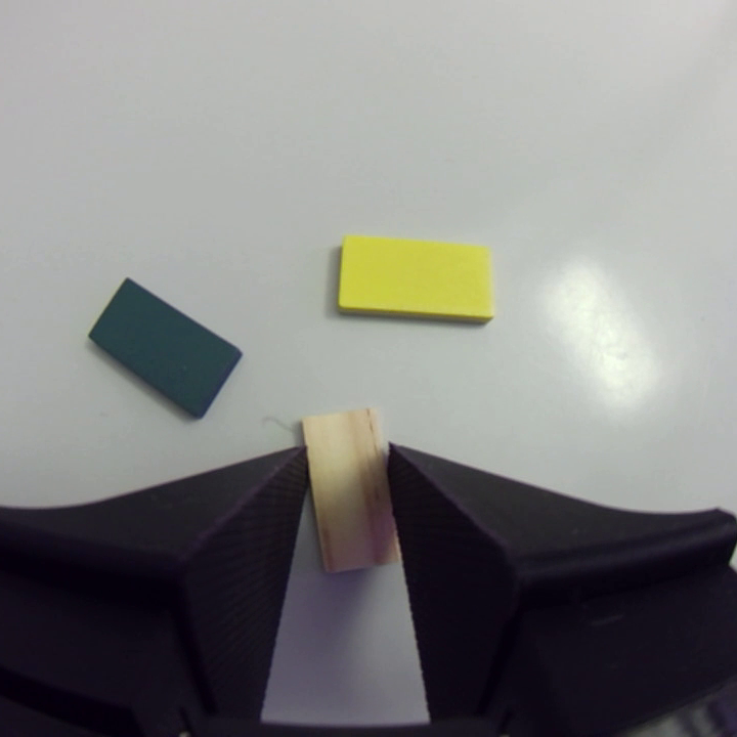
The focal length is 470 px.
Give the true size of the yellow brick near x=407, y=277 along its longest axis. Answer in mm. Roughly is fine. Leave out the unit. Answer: 41
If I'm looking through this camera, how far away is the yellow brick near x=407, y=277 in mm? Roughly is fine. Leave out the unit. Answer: 123
